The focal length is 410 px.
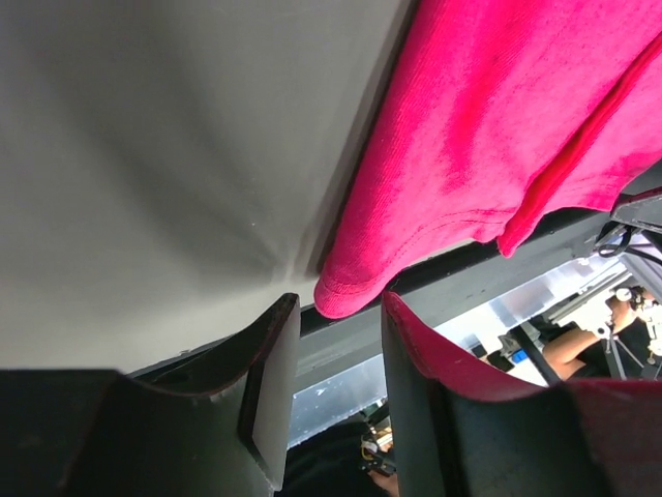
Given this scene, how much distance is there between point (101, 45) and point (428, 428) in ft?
0.253

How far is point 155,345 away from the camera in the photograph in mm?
151

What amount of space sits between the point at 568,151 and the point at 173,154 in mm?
150

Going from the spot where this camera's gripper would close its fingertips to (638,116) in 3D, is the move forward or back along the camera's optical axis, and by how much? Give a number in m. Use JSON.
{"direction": "forward", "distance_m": 0.030}

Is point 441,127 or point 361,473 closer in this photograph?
point 441,127

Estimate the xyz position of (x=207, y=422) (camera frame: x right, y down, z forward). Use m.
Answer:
(-0.016, 0.022, 0.050)

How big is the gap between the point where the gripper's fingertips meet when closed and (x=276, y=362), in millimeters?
58

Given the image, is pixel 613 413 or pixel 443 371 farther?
pixel 443 371

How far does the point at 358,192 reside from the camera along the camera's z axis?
0.123 meters

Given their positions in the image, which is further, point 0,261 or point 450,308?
point 450,308

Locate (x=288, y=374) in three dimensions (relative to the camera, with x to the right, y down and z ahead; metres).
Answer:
(-0.014, 0.035, 0.114)

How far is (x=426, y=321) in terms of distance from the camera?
345mm

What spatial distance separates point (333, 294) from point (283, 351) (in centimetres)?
5.6

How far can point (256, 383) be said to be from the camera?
2.91 inches

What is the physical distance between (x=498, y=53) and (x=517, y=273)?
0.313 m

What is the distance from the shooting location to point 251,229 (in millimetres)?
119

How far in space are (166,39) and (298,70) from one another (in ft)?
0.086

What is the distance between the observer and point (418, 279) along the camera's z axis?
0.259m

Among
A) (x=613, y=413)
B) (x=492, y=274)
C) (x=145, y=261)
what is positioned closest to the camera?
(x=613, y=413)

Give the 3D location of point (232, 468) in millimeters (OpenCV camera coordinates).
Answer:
(-17, 36, 66)

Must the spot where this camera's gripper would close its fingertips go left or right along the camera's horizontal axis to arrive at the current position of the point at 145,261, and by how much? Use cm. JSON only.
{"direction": "left", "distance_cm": 5.2}

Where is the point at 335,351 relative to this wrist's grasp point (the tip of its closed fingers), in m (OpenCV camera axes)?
(-0.001, 0.052, 0.132)

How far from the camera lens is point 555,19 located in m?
0.098

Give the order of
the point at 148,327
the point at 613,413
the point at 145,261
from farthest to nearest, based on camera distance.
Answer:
the point at 148,327, the point at 145,261, the point at 613,413

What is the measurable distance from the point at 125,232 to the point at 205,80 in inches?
1.71

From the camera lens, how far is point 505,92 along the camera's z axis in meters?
0.112

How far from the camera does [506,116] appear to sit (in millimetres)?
125
